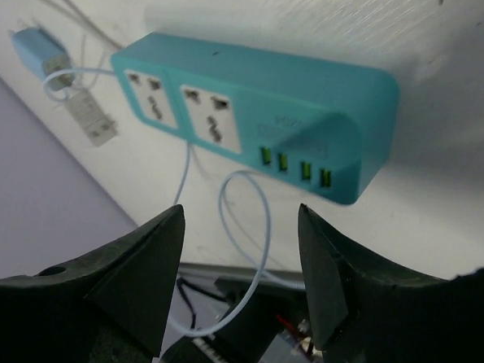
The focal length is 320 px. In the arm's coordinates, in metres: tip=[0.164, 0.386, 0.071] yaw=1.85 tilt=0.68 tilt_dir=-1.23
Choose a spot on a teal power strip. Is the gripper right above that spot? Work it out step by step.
Teal power strip: pixel (308, 121)
Where the gripper would land: (306, 147)
Gap right in the picture ≈ 0.014 m
Gap up in the picture ≈ 0.048 m
Picture right, in the arm's axes = (cos(yaw), sin(yaw)) = (cos(1.85), sin(1.85)) = (-0.276, 0.961)
Picture up, in the arm's axes = (-sin(yaw), cos(yaw)) = (-0.961, -0.276)
Move = gap right × picture right + gap up × picture up = 0.014 × (-0.276, 0.961) + 0.048 × (-0.961, -0.276) = (-0.050, 0.000) m
Goal = tip + move = (0.164, 0.386) + (-0.050, 0.000) = (0.114, 0.386) m
Length of the move = √((-0.050)² + 0.000²) = 0.050 m
Lined up (within 0.02 m)? 0.050 ≥ 0.02, so no
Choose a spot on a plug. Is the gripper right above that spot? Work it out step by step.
Plug: pixel (41, 54)
Where the gripper would land: (306, 147)
Gap right in the picture ≈ -0.267 m
Gap up in the picture ≈ -0.031 m (measured in the arm's xy plane; from this camera angle, the point appears above the landing spot)
Picture right, in the arm's axes = (cos(yaw), sin(yaw)) = (cos(1.85), sin(1.85)) = (-0.276, 0.961)
Picture up, in the arm's axes = (-sin(yaw), cos(yaw)) = (-0.961, -0.276)
Move = gap right × picture right + gap up × picture up = -0.267 × (-0.276, 0.961) + (-0.031) × (-0.961, -0.276) = (0.103, -0.248) m
Goal = tip + move = (0.164, 0.386) + (0.103, -0.248) = (0.267, 0.138) m
Length of the move = √(0.103² + (-0.248)²) = 0.269 m
Lined up (within 0.02 m)? 0.269 ≥ 0.02, so no
